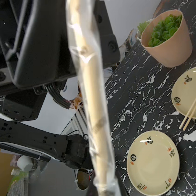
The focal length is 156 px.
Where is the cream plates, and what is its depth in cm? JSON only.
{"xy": [153, 162], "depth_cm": 41.3}
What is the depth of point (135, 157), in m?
0.453
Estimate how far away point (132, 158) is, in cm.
45.3
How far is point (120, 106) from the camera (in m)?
0.612
